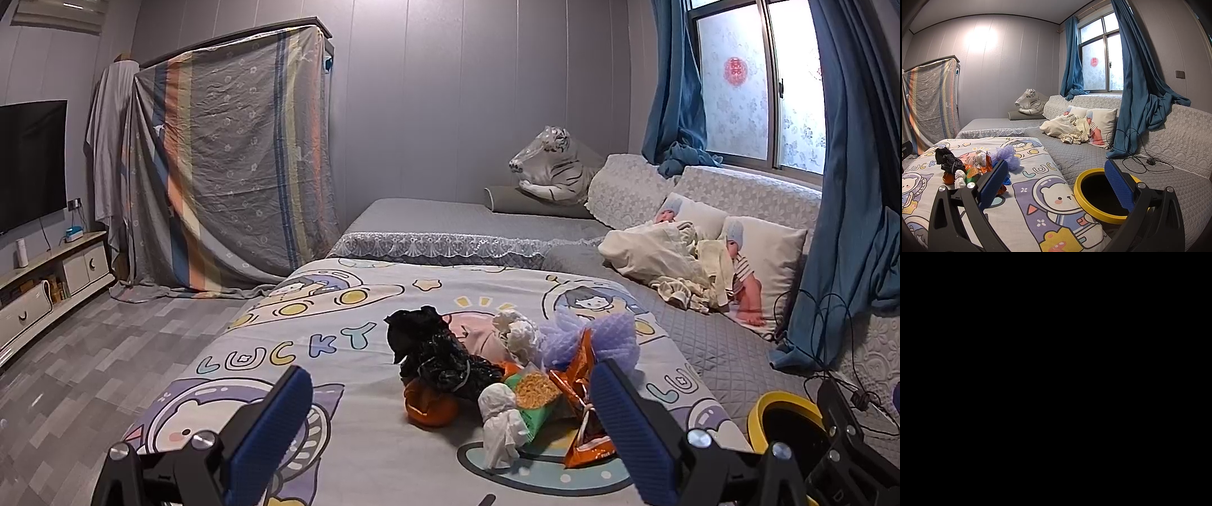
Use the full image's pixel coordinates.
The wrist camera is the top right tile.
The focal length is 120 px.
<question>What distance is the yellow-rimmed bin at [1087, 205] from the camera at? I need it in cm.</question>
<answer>23.1 centimetres, roughly.</answer>
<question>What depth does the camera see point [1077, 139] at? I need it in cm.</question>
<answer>Approximately 106.4 centimetres.</answer>
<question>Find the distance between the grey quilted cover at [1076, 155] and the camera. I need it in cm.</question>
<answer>The grey quilted cover at [1076, 155] sits about 79.7 centimetres away.</answer>
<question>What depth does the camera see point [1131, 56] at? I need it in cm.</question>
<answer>87.5 centimetres, roughly.</answer>
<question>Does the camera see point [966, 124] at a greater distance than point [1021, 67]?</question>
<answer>no</answer>
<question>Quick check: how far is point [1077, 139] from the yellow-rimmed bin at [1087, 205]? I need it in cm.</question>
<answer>Straight line: 84.4 centimetres.</answer>
